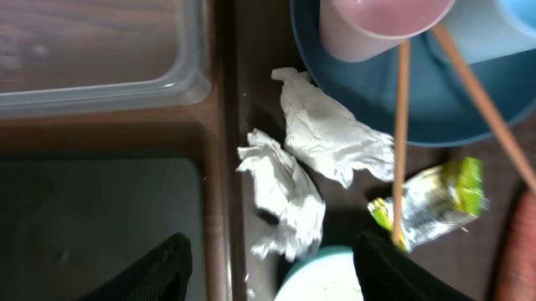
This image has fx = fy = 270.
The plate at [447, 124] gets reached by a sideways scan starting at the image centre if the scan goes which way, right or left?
right
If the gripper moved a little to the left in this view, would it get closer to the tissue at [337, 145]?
no
